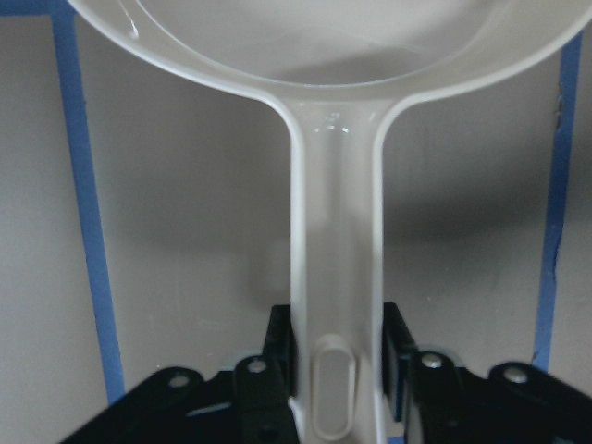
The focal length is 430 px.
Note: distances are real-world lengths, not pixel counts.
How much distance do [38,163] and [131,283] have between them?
0.07m

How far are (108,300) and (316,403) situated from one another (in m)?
0.14

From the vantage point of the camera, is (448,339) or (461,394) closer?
(461,394)

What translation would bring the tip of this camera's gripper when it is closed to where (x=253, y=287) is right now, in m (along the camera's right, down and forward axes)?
(-0.038, -0.004, 0.067)

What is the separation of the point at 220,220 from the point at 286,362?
0.367 feet

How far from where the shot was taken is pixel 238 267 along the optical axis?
224 millimetres

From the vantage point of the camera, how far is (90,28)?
0.641 ft

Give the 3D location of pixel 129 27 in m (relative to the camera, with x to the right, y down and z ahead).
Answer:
(-0.063, -0.070, 0.156)

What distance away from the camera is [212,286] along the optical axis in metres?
0.23

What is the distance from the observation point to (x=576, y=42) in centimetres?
21.0

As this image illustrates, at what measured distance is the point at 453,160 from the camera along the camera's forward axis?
0.717 feet

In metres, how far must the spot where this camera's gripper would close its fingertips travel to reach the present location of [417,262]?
0.09

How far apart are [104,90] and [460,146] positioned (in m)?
0.17

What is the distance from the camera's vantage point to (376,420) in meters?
0.14

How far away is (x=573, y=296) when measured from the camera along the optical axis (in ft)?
0.78

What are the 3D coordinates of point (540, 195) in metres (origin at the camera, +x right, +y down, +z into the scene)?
(0.124, -0.013, 0.225)

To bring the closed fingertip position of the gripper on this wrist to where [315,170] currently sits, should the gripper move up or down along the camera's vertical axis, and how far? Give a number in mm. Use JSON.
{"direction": "up", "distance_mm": 56}

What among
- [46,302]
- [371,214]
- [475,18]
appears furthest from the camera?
[46,302]

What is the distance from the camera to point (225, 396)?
4.14 inches

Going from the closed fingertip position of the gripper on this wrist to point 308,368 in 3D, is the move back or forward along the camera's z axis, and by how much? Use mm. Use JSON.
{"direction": "back", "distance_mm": 20}

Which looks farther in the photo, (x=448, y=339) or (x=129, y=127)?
(x=448, y=339)

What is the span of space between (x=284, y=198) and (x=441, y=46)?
10.0 cm

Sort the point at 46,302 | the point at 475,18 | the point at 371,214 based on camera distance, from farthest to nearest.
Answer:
the point at 46,302
the point at 475,18
the point at 371,214

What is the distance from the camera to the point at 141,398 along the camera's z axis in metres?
0.10

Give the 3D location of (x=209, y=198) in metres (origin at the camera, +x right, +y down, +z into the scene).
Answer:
(-0.047, -0.011, 0.215)

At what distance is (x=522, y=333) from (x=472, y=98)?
0.13 meters
